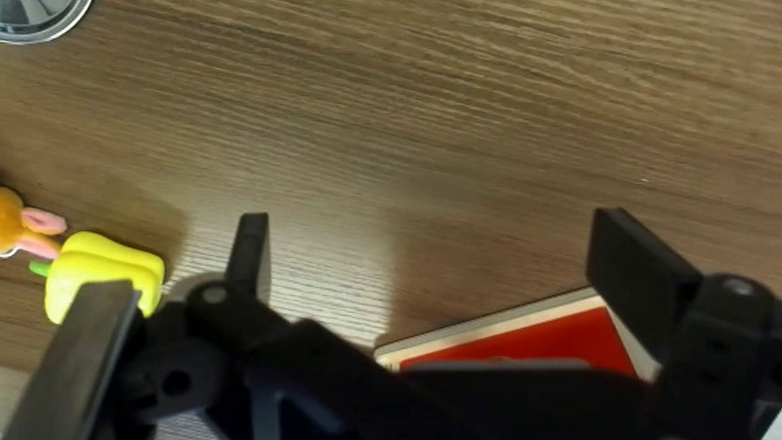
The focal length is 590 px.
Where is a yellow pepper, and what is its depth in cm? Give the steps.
Position in the image: (94, 260)
Endpoints: (46, 279), (163, 270)
Size in pixels = sqrt((163 - 46)**2 + (279 - 270)**2) = 117 px
Actual size ~ 6.1 cm
Depth = focal length * actual size / size in pixels = 590 * 6.1 / 117 = 30.8 cm
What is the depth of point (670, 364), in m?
0.087
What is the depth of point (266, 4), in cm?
27.2
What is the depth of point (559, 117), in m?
0.277
